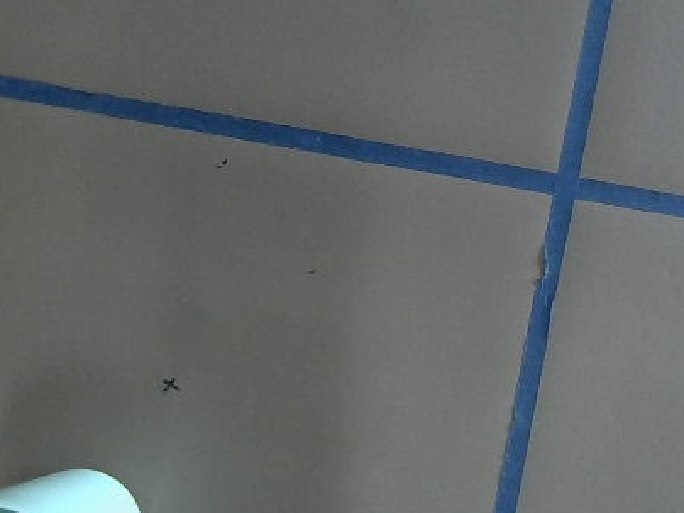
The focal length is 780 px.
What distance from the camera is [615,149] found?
13.87 inches

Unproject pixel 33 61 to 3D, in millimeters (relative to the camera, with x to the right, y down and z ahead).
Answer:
(-142, -90, 381)

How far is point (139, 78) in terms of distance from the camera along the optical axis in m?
0.375

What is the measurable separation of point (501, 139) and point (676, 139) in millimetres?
81

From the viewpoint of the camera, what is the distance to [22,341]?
38.2 cm

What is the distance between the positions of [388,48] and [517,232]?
0.340 ft

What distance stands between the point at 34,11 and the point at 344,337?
0.681 feet

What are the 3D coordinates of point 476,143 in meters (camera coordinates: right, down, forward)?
(0.062, -0.053, 0.359)

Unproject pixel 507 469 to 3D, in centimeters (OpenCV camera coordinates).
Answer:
(7.7, 10.0, 35.9)

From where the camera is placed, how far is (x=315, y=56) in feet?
1.203

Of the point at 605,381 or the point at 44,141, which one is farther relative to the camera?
the point at 44,141

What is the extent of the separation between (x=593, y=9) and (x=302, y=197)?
0.523 feet

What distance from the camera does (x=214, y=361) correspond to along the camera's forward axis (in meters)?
0.373

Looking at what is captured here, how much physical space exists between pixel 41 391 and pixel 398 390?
0.167 metres

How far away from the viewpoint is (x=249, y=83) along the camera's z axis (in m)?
0.370

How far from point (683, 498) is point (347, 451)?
0.521 ft

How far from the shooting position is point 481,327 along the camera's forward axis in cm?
35.9

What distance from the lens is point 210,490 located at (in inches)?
14.70

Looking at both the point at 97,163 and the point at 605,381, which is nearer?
the point at 605,381

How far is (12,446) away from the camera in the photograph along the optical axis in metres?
0.383

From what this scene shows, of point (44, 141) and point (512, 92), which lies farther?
point (44, 141)
